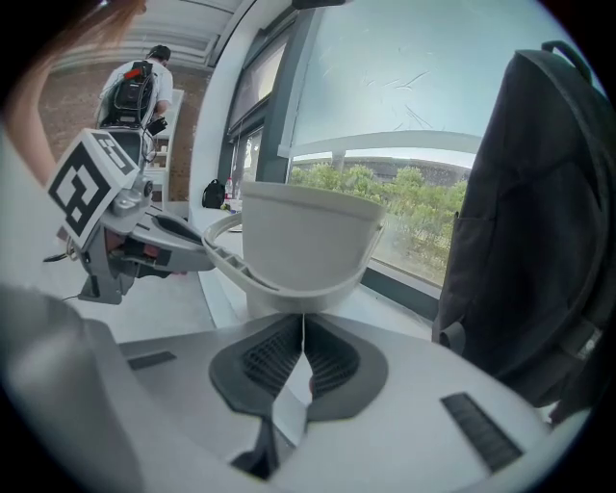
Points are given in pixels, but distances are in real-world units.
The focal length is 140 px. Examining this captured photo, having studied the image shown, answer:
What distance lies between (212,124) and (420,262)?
1.68 meters

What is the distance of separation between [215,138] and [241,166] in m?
0.41

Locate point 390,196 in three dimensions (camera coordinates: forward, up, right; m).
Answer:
(0.362, 0.127, 0.230)

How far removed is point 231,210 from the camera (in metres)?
0.75

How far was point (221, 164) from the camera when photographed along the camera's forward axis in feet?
3.66

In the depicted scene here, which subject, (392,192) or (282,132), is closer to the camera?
(392,192)

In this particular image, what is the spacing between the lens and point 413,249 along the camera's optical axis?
0.33 m

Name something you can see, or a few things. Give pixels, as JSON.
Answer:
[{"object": "container", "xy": [303, 235]}]

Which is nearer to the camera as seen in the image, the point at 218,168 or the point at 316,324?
the point at 316,324

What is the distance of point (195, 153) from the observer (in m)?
0.94

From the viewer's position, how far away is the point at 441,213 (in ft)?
0.90

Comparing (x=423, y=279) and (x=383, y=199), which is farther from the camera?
(x=383, y=199)

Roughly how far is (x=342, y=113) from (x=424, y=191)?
1.194 ft

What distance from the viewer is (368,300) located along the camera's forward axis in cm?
28.7

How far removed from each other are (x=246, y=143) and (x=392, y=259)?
4.047 ft

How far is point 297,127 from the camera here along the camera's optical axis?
0.54m

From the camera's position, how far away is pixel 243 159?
103.7 cm

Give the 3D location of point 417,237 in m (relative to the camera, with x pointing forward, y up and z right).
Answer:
(0.318, 0.013, 0.279)
